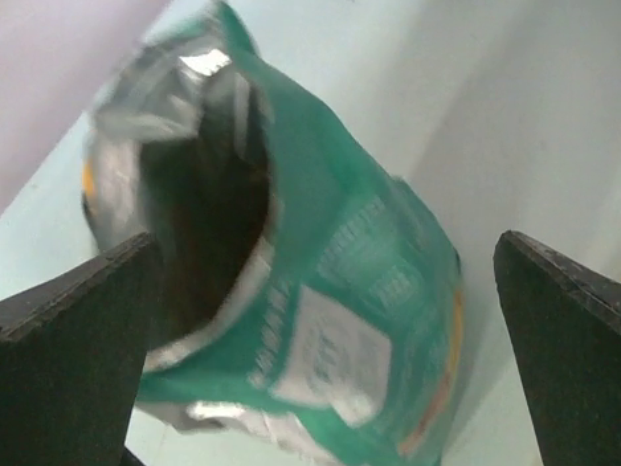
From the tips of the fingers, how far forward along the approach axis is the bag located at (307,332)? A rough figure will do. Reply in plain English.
The along-axis distance from the fingertips to the bag located at (307,332) works out to 3 centimetres.

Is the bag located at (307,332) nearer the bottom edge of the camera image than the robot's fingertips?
Yes.

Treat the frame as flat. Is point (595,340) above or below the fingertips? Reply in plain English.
Point (595,340) appears below the fingertips in the frame.

